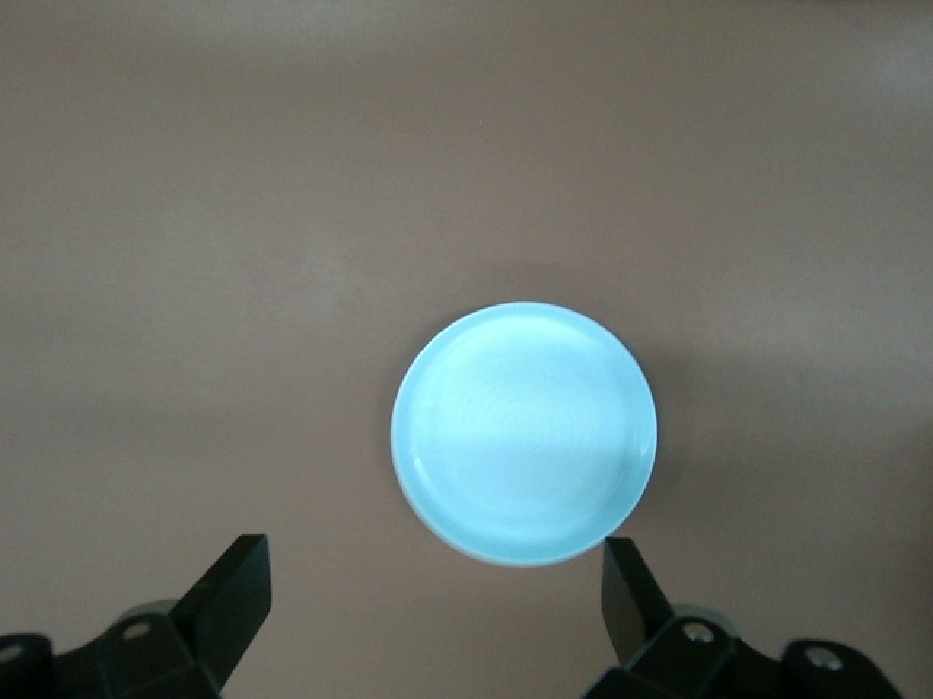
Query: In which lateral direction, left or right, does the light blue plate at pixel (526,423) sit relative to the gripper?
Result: right
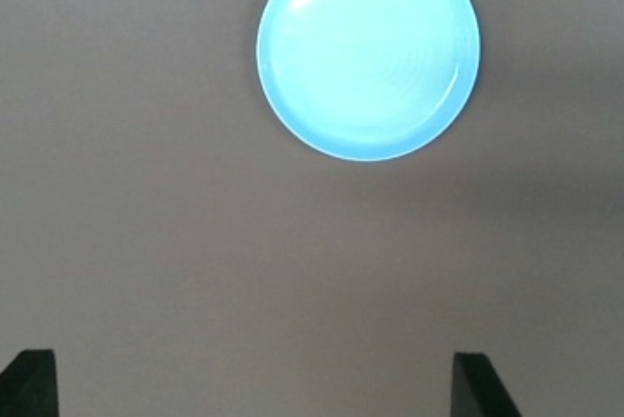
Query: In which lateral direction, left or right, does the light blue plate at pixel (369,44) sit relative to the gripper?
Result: right
